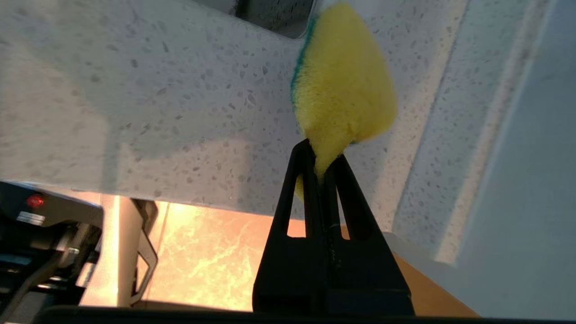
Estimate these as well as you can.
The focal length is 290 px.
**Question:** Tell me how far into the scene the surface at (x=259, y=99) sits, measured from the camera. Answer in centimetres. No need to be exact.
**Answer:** Around 15 cm

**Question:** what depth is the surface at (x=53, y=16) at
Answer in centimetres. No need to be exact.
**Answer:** Around 12 cm

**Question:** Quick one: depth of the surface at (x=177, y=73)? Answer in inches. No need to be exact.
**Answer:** Around 5 in

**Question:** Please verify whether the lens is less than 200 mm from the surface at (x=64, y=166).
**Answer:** Yes

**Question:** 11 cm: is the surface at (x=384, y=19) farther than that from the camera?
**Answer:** Yes

